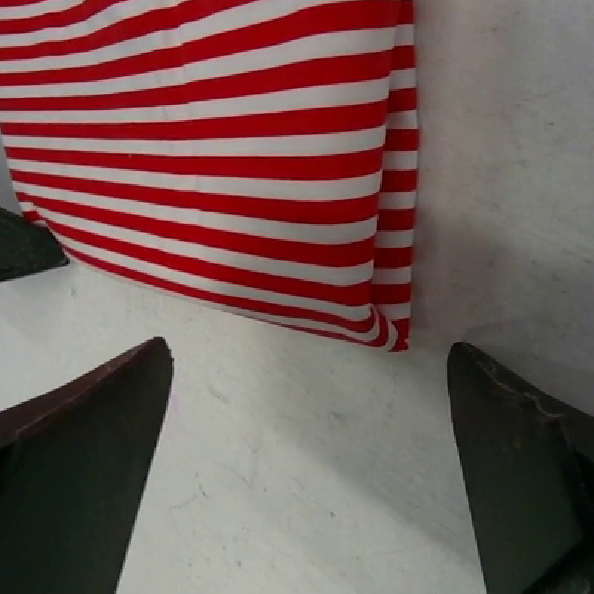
Distance from the end of the fingers to the striped cloth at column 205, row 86, please. Answer in a sentence. It measures 7.8 cm.
